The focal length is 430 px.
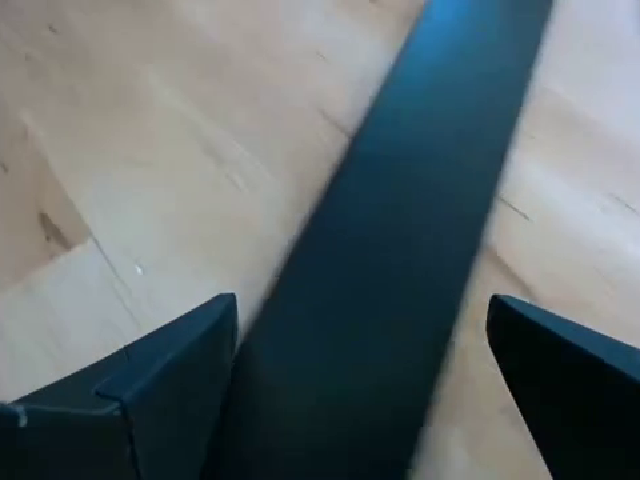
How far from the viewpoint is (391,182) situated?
141 mm

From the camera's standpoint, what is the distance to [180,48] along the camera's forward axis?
0.18 m

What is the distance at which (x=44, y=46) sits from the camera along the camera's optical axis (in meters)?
0.18

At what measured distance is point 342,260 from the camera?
0.418 feet

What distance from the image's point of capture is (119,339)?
0.12 metres

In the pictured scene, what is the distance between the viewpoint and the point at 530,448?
0.10m

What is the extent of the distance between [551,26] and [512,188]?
9.8 centimetres

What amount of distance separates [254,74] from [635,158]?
14.5cm

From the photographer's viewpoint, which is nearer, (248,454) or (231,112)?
(248,454)

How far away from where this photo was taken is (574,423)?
2.93 inches

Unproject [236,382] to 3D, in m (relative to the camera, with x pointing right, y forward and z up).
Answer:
(-0.021, 0.110, -0.036)

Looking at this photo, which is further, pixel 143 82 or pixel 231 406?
pixel 143 82

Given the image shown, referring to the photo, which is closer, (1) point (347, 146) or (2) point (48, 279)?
(2) point (48, 279)

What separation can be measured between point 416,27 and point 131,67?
118 millimetres

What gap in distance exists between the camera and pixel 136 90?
168mm

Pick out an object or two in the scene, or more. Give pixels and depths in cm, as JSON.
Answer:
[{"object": "flat black strip", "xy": [407, 228], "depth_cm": 13.2}]

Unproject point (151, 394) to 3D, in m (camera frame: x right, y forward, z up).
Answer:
(-0.024, 0.062, -0.022)

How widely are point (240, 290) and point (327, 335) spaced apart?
29mm
